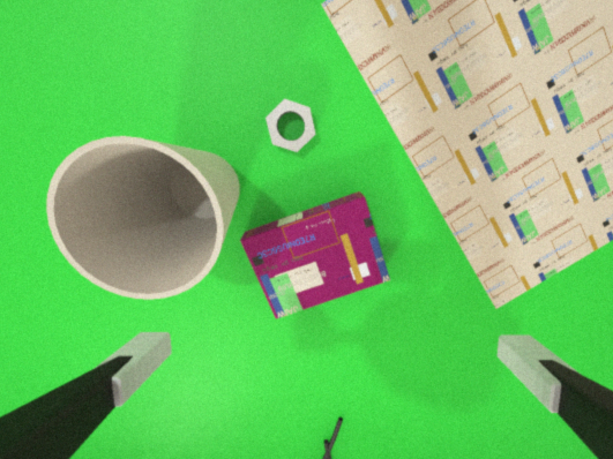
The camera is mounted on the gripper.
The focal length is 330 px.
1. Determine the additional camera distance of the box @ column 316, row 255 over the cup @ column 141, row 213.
It's 0.036 m deeper.
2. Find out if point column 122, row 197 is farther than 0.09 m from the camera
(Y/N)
Y.
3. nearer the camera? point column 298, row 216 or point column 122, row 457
Looks like point column 298, row 216.
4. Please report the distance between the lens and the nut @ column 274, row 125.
I'd estimate 0.235 m.
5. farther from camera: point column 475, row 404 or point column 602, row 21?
Farther: point column 475, row 404
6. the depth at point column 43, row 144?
Close to 0.254 m.
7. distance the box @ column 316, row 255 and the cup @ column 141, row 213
My estimate is 0.125 m.
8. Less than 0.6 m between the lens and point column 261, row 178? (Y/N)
Y.
